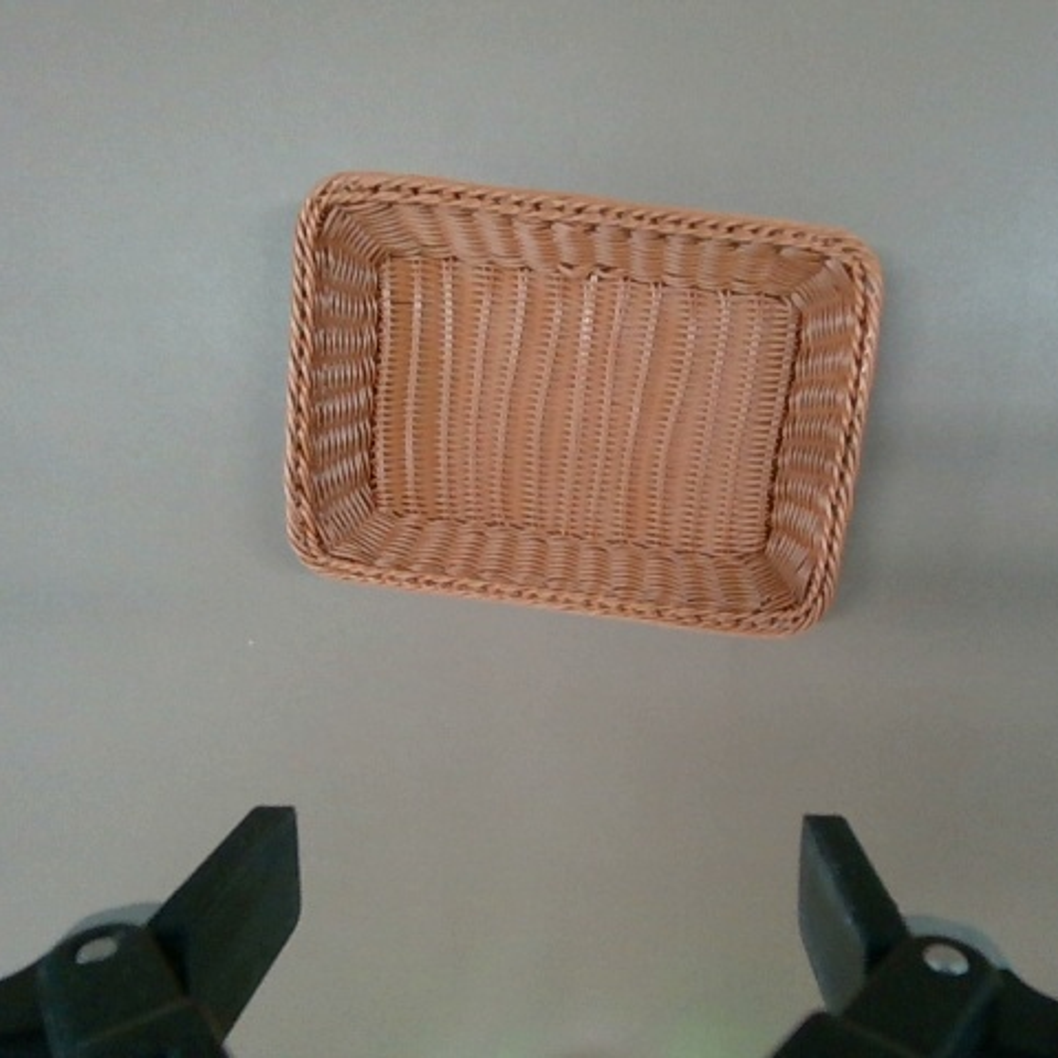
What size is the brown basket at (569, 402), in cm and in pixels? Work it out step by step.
Actual span ≈ 34.2 cm
Opposite edges: (291, 369), (858, 439)
Span in pixels = sqrt((858 - 291)^2 + (439 - 369)^2) = 571 px
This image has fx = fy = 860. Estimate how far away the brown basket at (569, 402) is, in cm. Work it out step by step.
Depth = focal length * actual span / span in pixels = 860 * 34.2 / 571 = 51.5 cm
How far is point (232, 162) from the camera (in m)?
0.55
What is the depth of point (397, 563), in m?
0.55
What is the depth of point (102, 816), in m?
0.65
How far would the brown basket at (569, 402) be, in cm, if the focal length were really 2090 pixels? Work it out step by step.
Depth = focal length * actual span / span in pixels = 2090 * 34.2 / 571 = 125.2 cm
